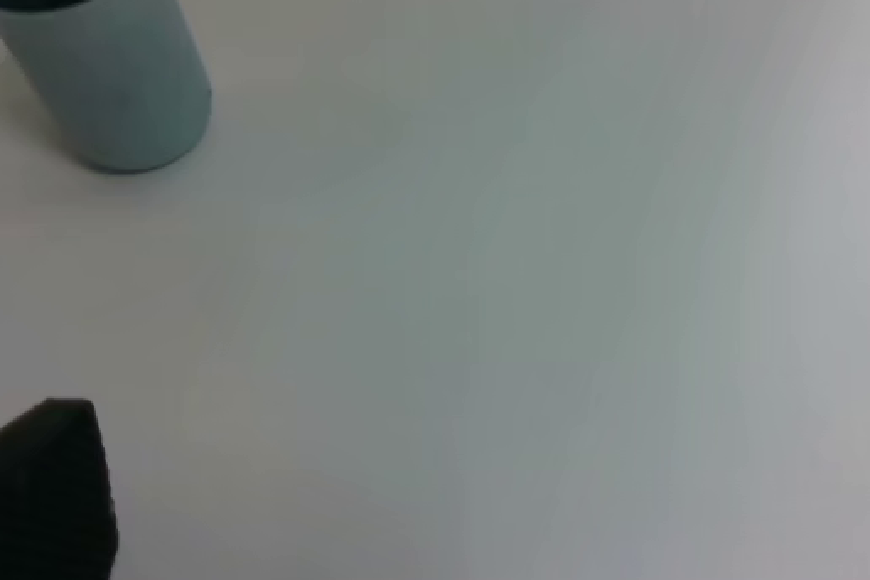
end effector advance needed to reach the teal cup located at 93,32: 27.8 cm
lateral move to align with the teal cup located at 93,32: left by 15.6 cm
